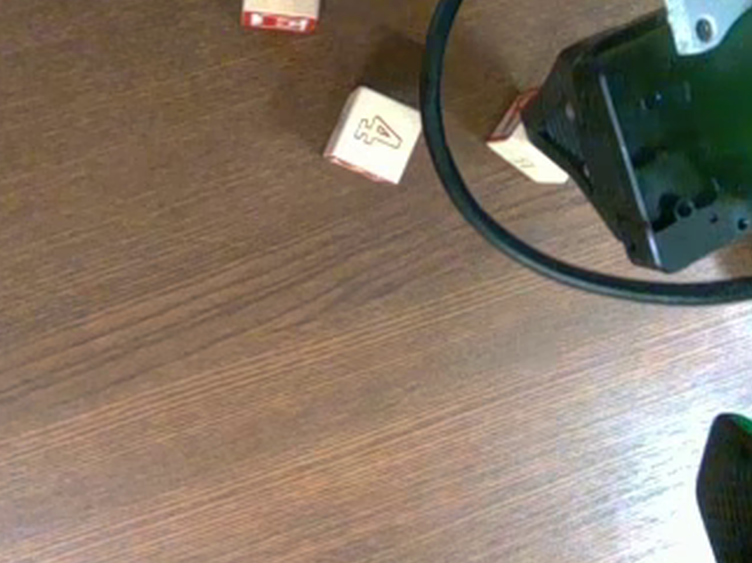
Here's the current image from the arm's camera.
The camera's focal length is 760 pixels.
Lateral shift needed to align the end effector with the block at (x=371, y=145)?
right: 15 mm
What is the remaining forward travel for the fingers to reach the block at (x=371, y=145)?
about 210 mm
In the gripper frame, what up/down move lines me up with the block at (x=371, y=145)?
down: 44 mm
